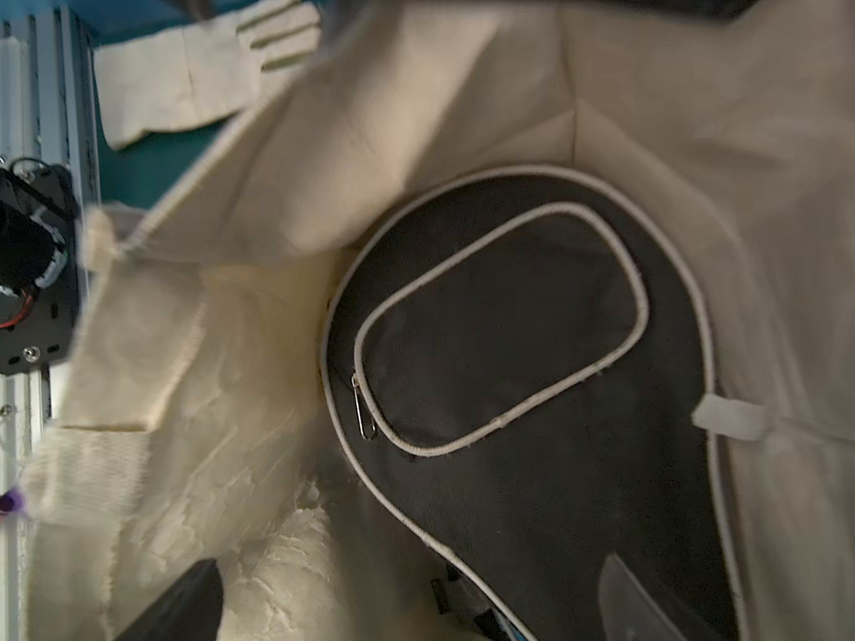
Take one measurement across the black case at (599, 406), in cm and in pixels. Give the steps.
True size ≈ 18.4 cm
Opposite edges: (417, 535), (708, 330)
Size in pixels = √((708 - 417)² + (535 - 330)²) = 356 px
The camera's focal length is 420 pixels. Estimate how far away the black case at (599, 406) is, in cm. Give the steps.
Distance = focal length × true size / size in pixels = 420 × 18.4 / 356 = 21.7 cm
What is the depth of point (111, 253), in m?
0.11
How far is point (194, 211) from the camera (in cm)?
11.3
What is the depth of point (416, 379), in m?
0.24
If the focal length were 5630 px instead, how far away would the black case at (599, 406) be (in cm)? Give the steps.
Distance = focal length × true size / size in pixels = 5630 × 18.4 / 356 = 291.0 cm
